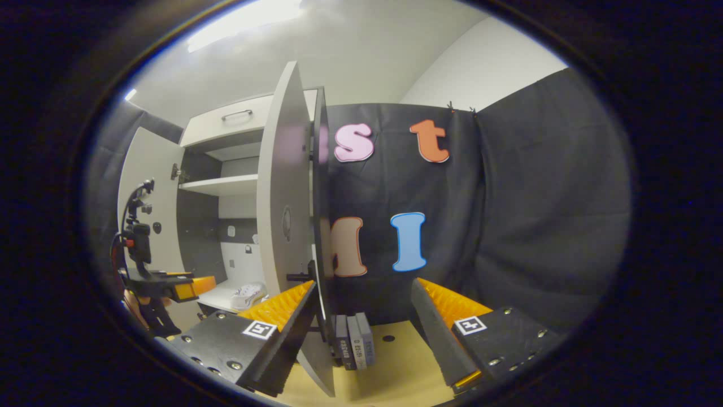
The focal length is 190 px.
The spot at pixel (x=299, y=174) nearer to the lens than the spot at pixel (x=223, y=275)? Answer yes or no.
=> Yes
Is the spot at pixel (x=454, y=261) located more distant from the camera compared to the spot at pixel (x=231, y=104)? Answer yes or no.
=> Yes
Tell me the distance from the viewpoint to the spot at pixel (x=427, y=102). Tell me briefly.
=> In camera coordinates, the spot at pixel (x=427, y=102) has a depth of 152.8 centimeters.
